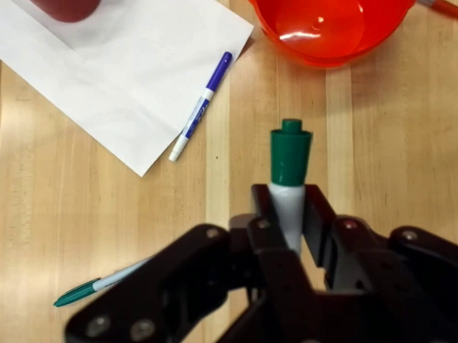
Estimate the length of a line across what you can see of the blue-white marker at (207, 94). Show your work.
Real size ~ 13.7 cm
Edge pixels: (172, 160), (230, 53)
Size in pixels = sqrt((230 - 172)**2 + (160 - 53)**2) = 122 px
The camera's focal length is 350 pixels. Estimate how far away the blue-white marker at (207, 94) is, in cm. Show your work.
Depth = focal length * real size / size in pixels = 350 * 13.7 / 122 = 39.3 cm
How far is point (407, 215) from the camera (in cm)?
36.6
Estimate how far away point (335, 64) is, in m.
0.31
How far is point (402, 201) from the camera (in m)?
0.37
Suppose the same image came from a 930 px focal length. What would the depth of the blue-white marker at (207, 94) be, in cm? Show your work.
Depth = focal length * real size / size in pixels = 930 * 13.7 / 122 = 104.4 cm
